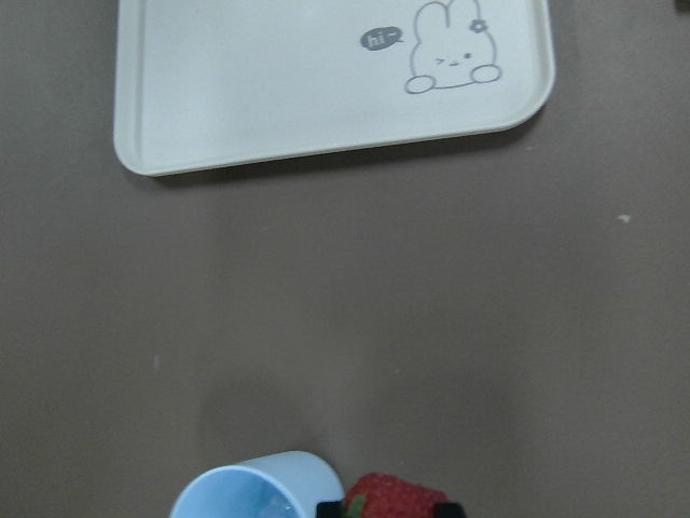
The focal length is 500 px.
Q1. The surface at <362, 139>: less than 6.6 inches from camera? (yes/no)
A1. no

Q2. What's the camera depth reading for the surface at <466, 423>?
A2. 11.3 inches

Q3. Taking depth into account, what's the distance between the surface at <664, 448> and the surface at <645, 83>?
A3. 7.9 inches

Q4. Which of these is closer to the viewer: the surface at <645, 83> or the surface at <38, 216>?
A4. the surface at <645, 83>

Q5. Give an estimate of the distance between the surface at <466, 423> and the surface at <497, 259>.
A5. 3.8 inches

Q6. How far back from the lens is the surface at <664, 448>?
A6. 10.2 inches

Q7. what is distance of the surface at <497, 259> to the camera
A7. 11.6 inches

